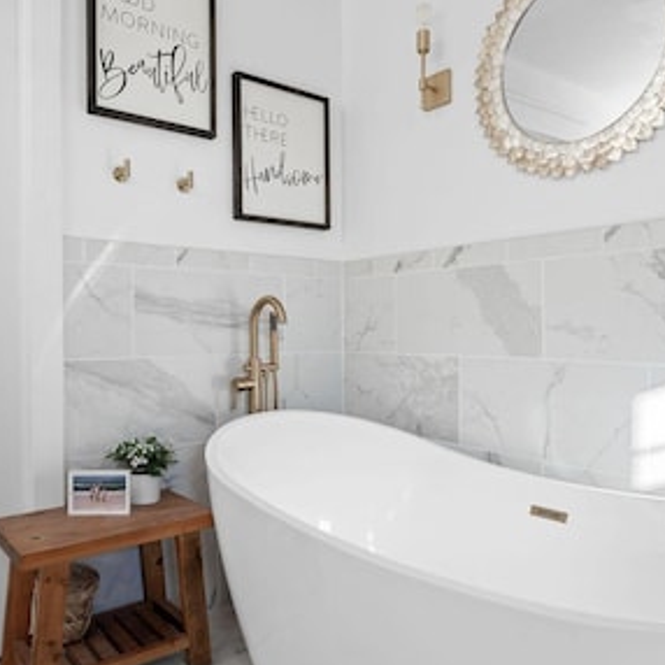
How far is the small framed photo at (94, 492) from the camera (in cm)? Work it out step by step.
Edges: (66, 492), (130, 492)
Physical size ~ 16.0 cm
Size in the image = 130 - 66 = 64 px
Focal length ~ 650 px
Depth = focal length * physical size / size in the image = 650 * 16.0 / 64 = 162.5 cm
